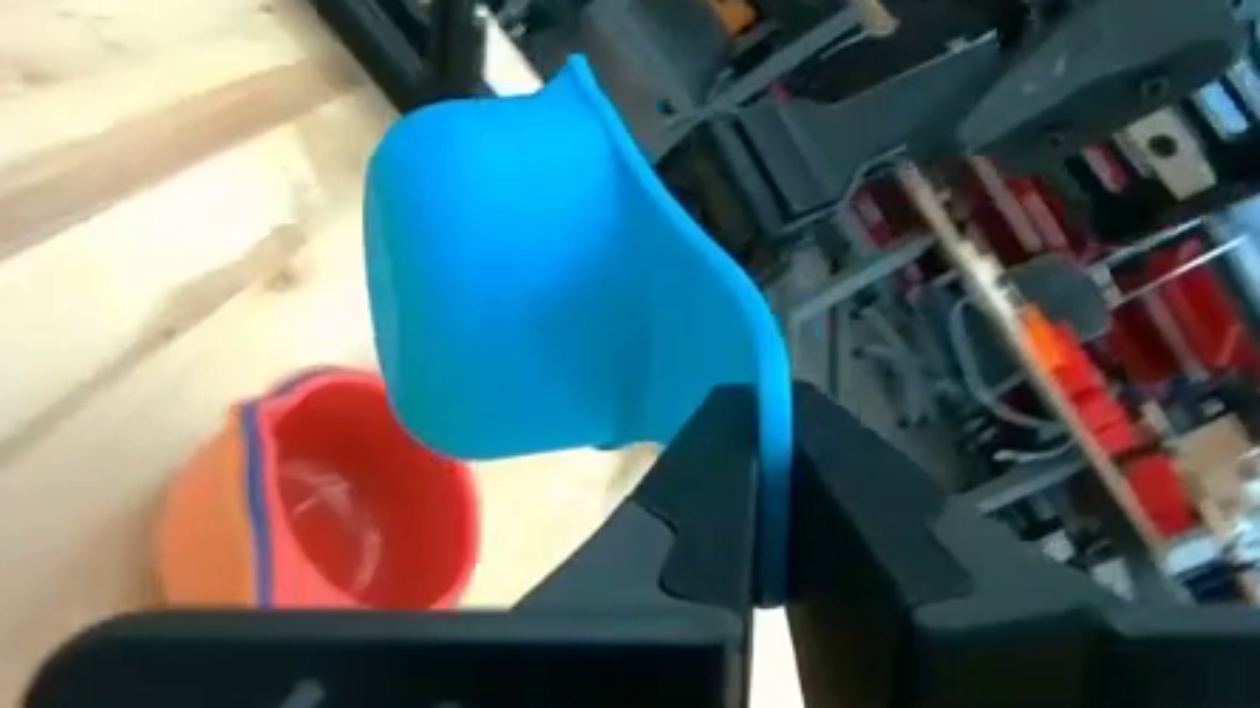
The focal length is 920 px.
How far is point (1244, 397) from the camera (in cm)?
367.6
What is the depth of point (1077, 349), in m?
3.15
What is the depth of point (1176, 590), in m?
3.28
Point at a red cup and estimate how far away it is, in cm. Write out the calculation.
Position in the image: (321, 516)
Edges: (174, 488), (474, 488)
Span in the image = 474 - 174 = 300 px
Physical span ≈ 8.5 cm
Depth = focal length × physical span / span in the image = 920 × 8.5 / 300 = 26.1 cm
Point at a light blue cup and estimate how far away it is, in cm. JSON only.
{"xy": [573, 312], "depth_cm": 12.5}
